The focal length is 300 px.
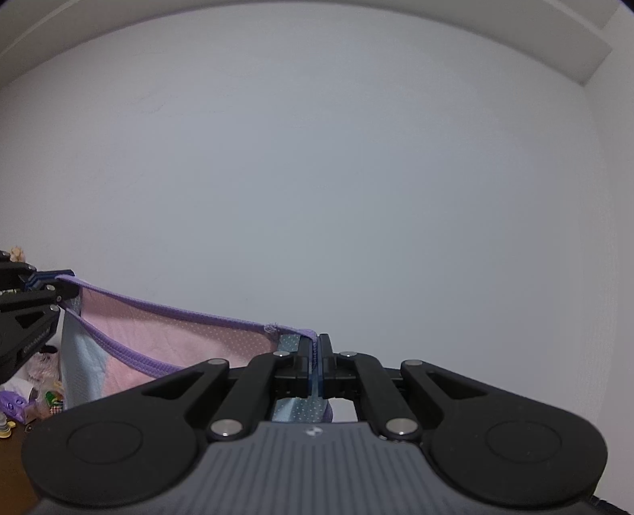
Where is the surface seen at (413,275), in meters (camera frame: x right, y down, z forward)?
(0.237, 0.043, 0.706)

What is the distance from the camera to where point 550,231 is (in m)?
0.696

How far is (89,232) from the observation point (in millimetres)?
771

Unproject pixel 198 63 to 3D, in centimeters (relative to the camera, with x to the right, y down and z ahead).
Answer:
(-41.4, -68.3, 82.9)

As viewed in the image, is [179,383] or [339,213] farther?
[339,213]

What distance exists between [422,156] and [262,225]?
464 millimetres

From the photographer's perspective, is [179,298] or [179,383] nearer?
[179,383]

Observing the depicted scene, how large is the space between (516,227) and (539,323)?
0.284m

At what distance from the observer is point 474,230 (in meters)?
0.712

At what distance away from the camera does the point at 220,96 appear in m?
0.801

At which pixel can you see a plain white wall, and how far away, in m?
(316, 176), 0.751 m

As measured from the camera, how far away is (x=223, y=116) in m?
0.790

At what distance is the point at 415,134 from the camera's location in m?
0.755

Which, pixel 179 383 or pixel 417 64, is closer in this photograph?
pixel 179 383

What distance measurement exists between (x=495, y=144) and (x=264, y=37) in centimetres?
83.8

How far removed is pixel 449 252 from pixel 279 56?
31.32 inches

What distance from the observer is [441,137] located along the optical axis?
0.750 m

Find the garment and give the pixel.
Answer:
(175, 341)

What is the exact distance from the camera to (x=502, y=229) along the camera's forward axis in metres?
0.707
